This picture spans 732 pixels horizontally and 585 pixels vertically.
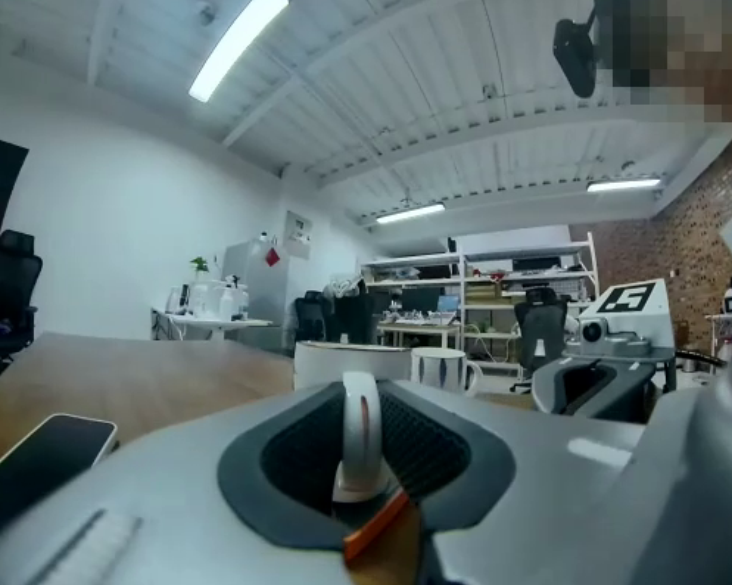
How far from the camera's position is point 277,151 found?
2.56m

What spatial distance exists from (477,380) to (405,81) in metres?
2.44

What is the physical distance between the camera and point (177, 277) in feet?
5.97

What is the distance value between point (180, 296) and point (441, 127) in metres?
3.32

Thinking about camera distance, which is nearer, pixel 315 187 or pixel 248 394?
pixel 248 394

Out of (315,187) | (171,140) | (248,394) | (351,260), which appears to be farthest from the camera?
(351,260)

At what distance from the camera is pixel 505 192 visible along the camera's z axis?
3141 mm

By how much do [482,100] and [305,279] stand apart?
301.7 centimetres

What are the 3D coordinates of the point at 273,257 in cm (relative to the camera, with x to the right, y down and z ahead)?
(-95.6, -36.1, 215.7)

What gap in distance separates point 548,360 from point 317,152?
3.54 m

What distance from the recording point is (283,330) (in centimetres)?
250.9

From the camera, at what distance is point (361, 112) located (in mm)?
1964

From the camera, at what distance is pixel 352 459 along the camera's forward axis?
94mm

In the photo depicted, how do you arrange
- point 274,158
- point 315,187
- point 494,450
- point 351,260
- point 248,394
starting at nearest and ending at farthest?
point 494,450 → point 248,394 → point 274,158 → point 315,187 → point 351,260

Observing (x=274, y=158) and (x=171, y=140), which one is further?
(x=274, y=158)

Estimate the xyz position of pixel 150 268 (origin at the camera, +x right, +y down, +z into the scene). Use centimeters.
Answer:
(-205.8, -19.7, 159.4)

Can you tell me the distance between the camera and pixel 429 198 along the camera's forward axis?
370.0 centimetres

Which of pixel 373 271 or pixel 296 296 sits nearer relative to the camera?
pixel 296 296

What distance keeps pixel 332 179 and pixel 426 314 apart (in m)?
2.48

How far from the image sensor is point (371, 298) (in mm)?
2040

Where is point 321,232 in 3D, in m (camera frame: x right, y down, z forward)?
(-0.688, -0.945, 3.345)

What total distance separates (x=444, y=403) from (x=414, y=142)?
3040mm

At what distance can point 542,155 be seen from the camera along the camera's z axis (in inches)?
87.02
